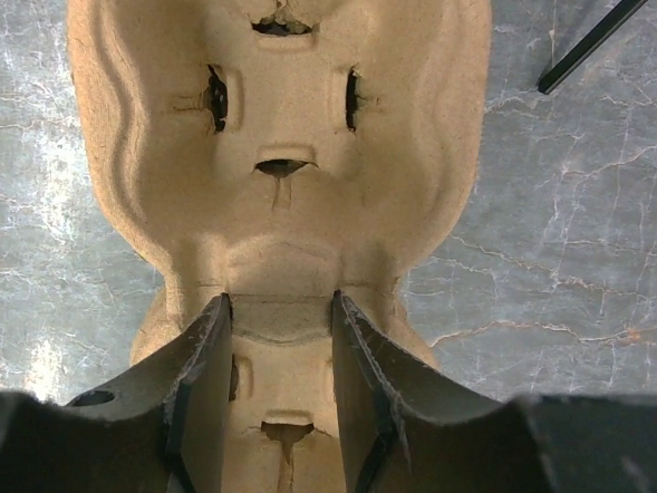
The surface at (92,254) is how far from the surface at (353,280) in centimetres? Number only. 14.6
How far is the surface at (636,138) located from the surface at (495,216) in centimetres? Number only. 6.9
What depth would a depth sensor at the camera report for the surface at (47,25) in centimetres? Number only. 18.6
